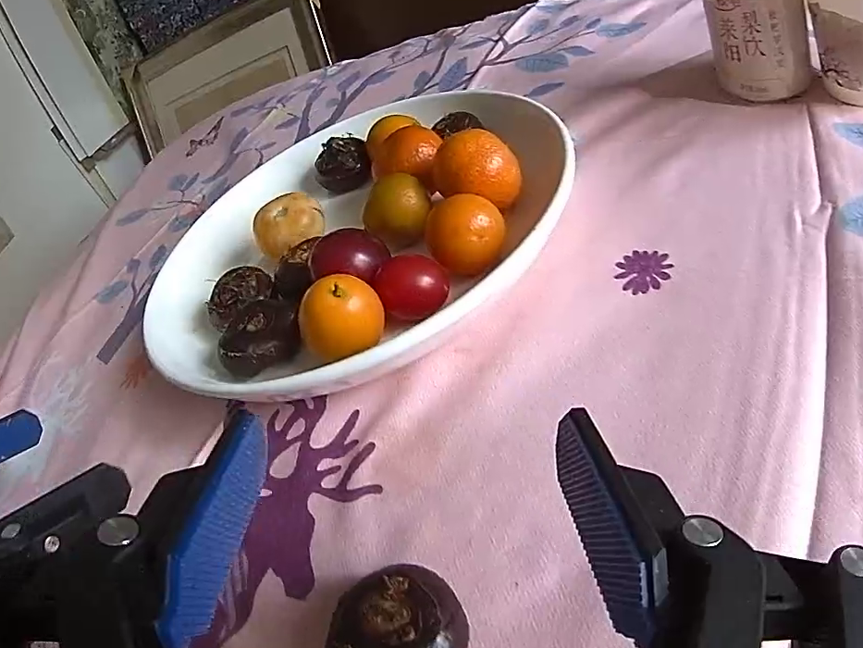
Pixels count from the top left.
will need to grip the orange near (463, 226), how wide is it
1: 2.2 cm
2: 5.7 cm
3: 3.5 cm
3
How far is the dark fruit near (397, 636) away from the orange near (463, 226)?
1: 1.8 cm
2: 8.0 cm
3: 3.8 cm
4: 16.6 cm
4
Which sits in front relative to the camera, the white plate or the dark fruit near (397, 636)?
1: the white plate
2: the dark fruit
2
